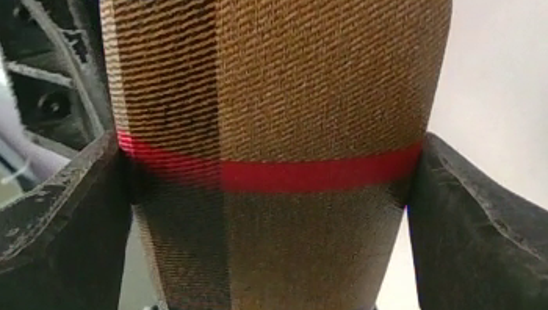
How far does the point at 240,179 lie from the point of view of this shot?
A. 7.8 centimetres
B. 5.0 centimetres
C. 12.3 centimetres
C
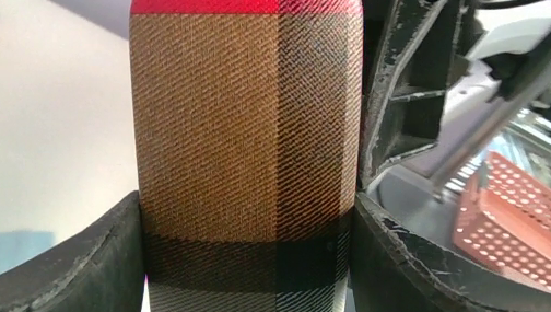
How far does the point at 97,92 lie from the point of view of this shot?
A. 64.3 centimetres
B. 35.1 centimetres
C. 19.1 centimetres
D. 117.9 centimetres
A
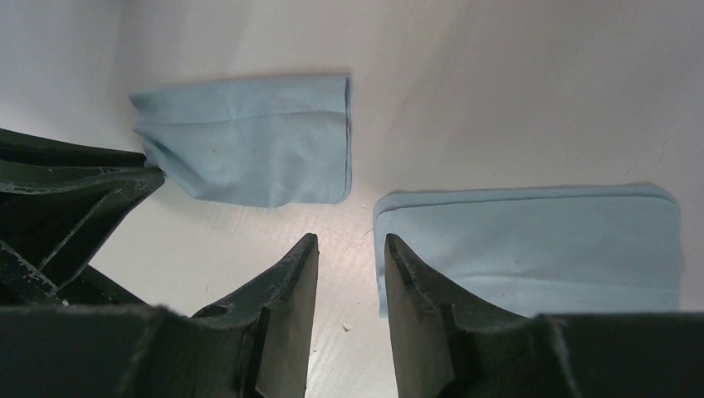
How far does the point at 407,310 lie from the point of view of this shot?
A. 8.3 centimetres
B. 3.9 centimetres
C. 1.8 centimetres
A
